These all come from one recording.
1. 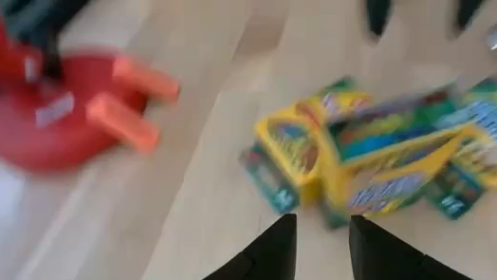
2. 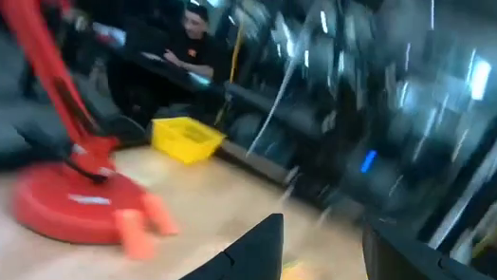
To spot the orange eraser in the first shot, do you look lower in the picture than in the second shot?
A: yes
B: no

B

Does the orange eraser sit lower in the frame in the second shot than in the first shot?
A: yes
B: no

A

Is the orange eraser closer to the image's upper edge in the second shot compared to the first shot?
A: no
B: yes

A

